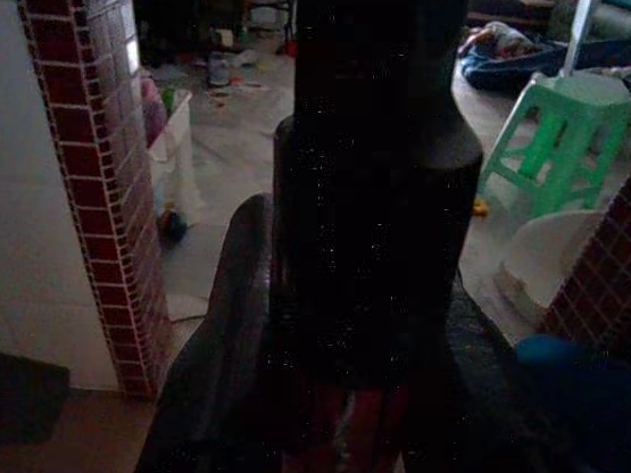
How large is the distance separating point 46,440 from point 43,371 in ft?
0.40

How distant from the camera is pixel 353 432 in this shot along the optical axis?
68 millimetres

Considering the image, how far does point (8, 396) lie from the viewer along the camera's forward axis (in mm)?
805

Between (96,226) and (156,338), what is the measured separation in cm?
30.2

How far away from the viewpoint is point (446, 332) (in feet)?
0.21

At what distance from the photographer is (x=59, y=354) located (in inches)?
32.53

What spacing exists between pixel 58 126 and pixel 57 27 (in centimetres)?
11.9

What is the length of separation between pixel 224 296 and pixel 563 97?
60.89 inches

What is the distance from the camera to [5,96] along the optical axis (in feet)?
1.76

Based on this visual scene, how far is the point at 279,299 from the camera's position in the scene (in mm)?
63

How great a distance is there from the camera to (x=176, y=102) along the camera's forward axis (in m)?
1.09

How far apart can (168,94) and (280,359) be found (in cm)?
115.1

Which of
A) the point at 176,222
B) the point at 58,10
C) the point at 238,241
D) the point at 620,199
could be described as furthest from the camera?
the point at 176,222

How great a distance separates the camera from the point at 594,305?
0.88 m

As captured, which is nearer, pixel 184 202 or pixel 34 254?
pixel 34 254

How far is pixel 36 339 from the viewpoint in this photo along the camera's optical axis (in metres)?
0.81

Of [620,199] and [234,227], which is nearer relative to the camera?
[234,227]

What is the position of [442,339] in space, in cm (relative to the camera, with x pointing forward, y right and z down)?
(6.4, 1.7, 1.4)

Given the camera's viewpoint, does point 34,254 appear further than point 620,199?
No

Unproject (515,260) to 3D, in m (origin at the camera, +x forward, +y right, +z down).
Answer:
(1.205, 0.515, 0.063)

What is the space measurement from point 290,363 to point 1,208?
722mm

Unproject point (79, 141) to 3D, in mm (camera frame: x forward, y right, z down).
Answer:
(570, -297, -119)

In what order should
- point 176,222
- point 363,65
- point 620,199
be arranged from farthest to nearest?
point 176,222, point 620,199, point 363,65
